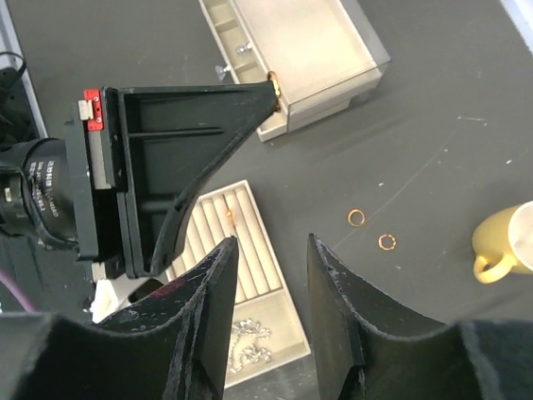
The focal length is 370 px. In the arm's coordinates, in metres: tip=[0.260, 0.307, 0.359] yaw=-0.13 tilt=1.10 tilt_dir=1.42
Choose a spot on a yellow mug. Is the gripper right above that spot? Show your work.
Yellow mug: at (532, 237)
Going straight down, the gripper lands at: (265, 269)
Error right in the image ≈ 0.334 m
Error up in the image ≈ 0.039 m
Image right, in the arm's axes = (cos(yaw), sin(yaw)) = (cos(-0.13), sin(-0.13)) = (0.992, -0.130)
Image up, in the arm's axes = (-sin(yaw), cos(yaw)) = (0.130, 0.992)
Move = error right × image right + error up × image up = 0.334 × (0.992, -0.130) + 0.039 × (0.130, 0.992) = (0.336, -0.005) m
Goal = tip + move = (0.260, 0.307) + (0.336, -0.005) = (0.596, 0.302) m
Distance to move = √(0.336² + (-0.005)²) = 0.336 m
Lined up (within 0.02 m)? 0.336 ≥ 0.02, so no
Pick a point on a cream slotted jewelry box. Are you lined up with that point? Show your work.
Cream slotted jewelry box: at (288, 20)
Going straight down, the gripper lands at: (265, 269)
Error right in the image ≈ 0.027 m
Error up in the image ≈ 0.334 m
Image right, in the arm's axes = (cos(yaw), sin(yaw)) = (cos(-0.13), sin(-0.13)) = (0.992, -0.130)
Image up, in the arm's axes = (-sin(yaw), cos(yaw)) = (0.130, 0.992)
Move = error right × image right + error up × image up = 0.027 × (0.992, -0.130) + 0.334 × (0.130, 0.992) = (0.070, 0.328) m
Goal = tip + move = (0.260, 0.307) + (0.070, 0.328) = (0.330, 0.635) m
Distance to move = √(0.070² + 0.328²) = 0.335 m
Lined up (within 0.02 m)? 0.335 ≥ 0.02, so no
